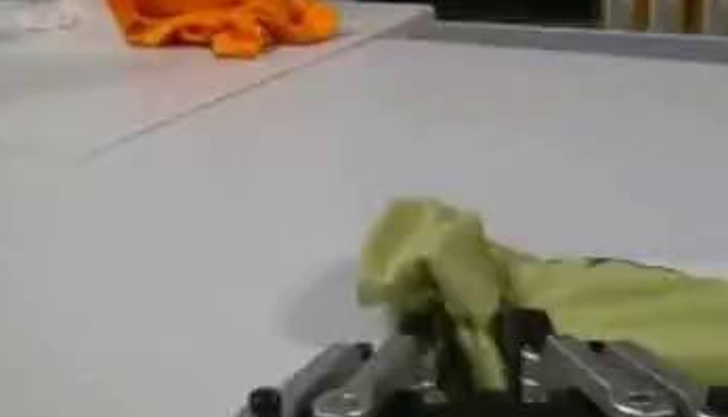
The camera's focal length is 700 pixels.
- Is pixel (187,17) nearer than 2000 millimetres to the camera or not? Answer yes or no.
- yes
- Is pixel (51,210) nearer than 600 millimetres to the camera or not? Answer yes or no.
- yes
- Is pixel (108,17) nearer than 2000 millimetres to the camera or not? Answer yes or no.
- yes
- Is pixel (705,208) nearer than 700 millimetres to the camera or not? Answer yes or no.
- yes
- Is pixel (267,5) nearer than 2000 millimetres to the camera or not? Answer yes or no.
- yes
